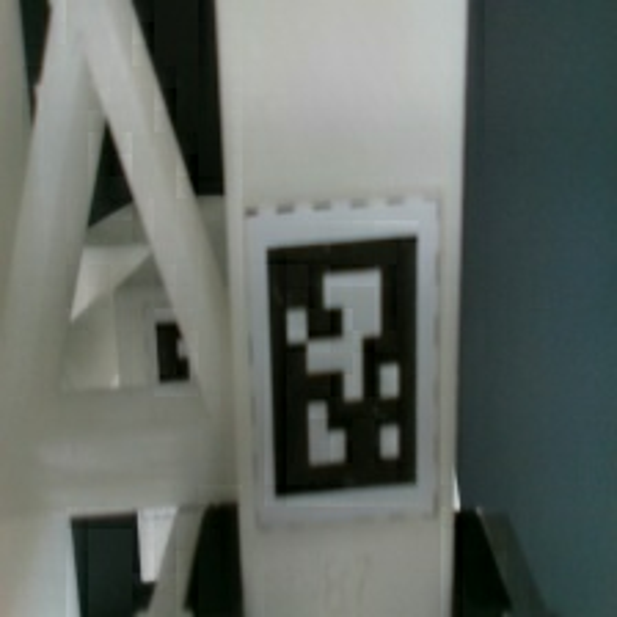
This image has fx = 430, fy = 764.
<question>So how far is the point at 158,48 from the point at 111,566? Use cm. Leave out the unit.</question>
<answer>14.6</answer>
<question>Depth estimate for the point at 158,48, please. Use cm. Leave out the unit.</question>
<answer>18.8</answer>
<question>Please report the distance between the lens and the point at 588,315. Use cm. Leave out the unit.</question>
<answer>21.1</answer>
<question>How far into the scene is the point at 464,224, counting from the camera? Use cm. Leave out the unit.</question>
<answer>20.4</answer>
